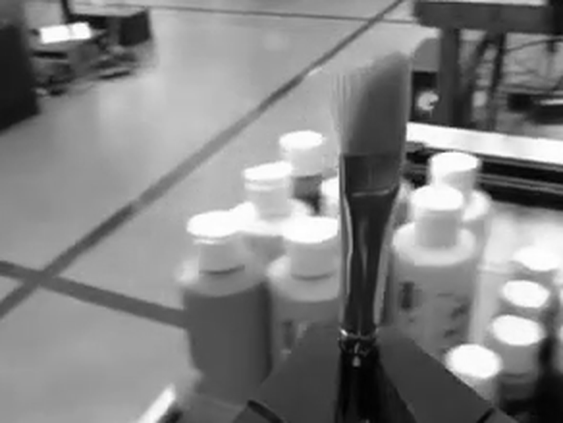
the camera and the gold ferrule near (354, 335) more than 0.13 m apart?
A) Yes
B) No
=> B
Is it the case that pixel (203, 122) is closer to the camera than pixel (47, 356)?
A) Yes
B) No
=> B
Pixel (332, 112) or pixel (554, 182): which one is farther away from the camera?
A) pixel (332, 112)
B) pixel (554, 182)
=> A
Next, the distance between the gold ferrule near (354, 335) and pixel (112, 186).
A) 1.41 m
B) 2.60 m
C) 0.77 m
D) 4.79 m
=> B
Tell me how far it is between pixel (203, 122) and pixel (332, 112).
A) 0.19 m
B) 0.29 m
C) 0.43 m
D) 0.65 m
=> D
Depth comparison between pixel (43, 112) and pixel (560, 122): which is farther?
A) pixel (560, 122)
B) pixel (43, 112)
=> B
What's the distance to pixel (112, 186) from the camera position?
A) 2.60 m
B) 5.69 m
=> A
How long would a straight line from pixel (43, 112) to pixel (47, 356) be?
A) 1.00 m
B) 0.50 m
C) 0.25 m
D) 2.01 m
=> D
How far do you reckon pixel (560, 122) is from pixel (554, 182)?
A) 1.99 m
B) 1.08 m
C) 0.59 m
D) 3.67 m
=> A
